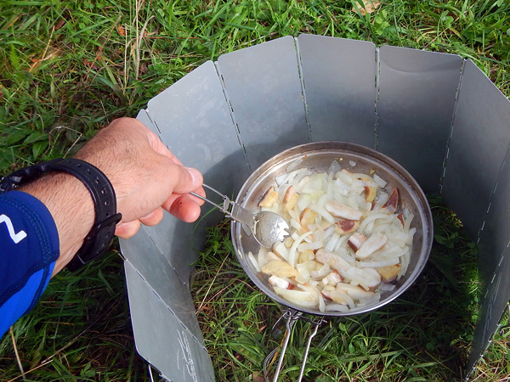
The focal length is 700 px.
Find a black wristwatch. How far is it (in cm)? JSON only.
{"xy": [97, 193], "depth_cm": 47.4}
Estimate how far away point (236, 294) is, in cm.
64.1
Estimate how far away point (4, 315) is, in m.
0.44
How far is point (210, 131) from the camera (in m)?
0.63
